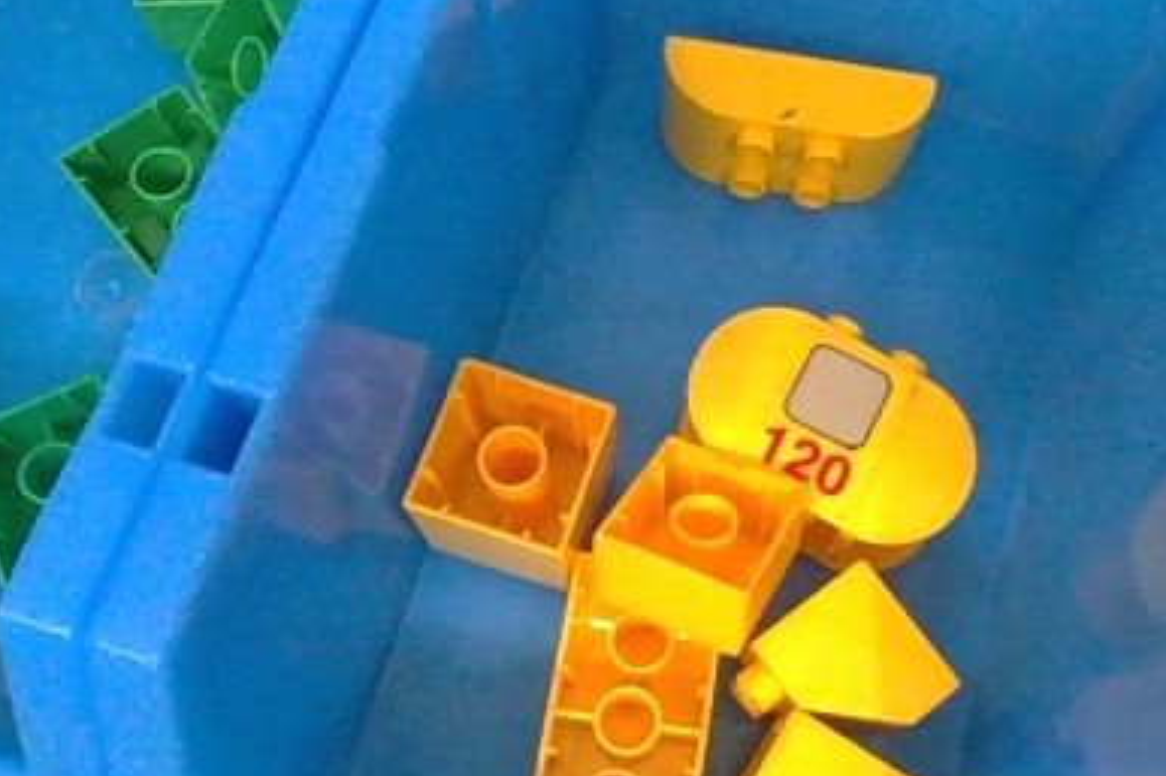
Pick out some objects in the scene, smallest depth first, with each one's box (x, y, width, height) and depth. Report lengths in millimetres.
yellow toy block: [595, 438, 212, 214]; 223 mm
yellow toy block: [731, 562, 227, 163]; 230 mm
yellow toy block: [405, 359, 211, 227]; 236 mm
yellow toy block: [686, 308, 293, 260]; 242 mm
green toy block: [60, 88, 157, 184]; 259 mm
yellow toy block: [662, 36, 274, 172]; 267 mm

